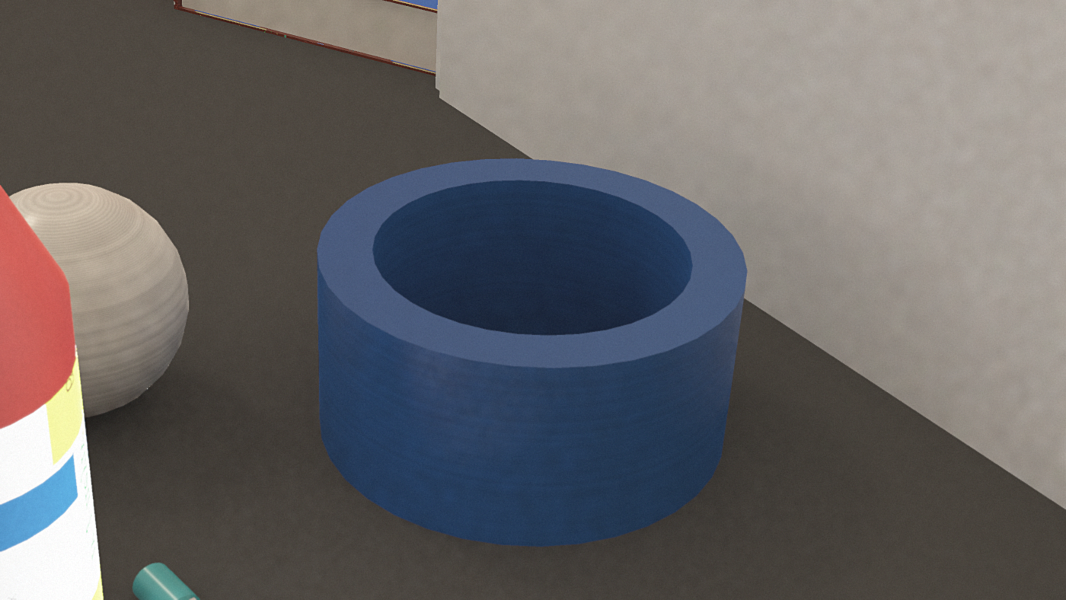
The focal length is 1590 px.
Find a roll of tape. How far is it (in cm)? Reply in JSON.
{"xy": [526, 399], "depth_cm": 33.8}
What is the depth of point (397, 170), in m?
0.520
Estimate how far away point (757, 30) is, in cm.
42.7
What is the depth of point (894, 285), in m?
0.410
